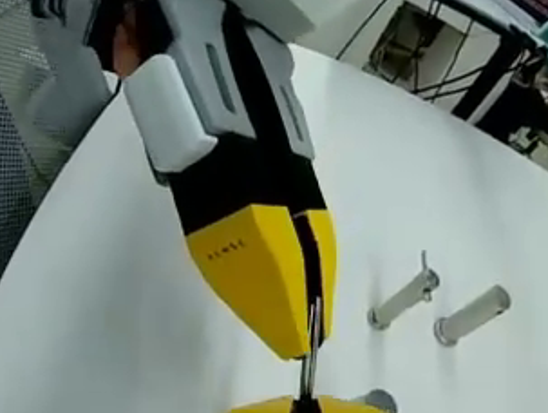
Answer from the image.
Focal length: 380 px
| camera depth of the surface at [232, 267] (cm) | 10.2 |
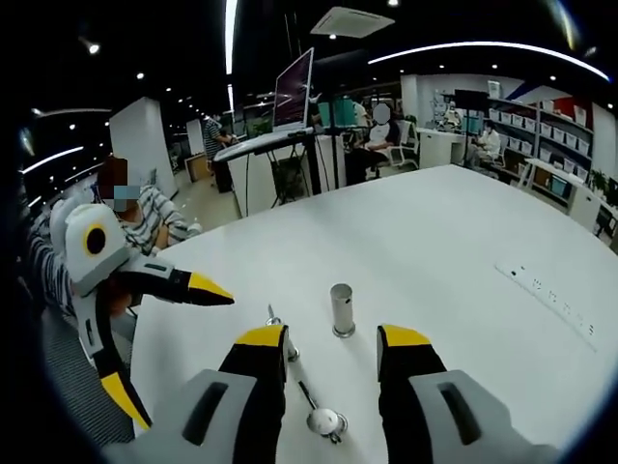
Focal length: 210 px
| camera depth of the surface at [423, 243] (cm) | 32.5 |
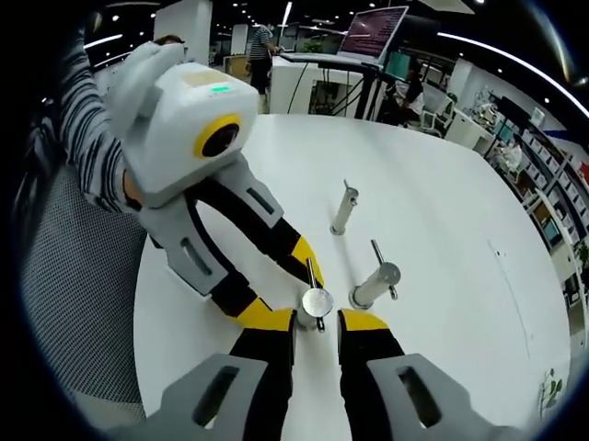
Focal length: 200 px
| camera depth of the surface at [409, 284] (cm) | 19.7 |
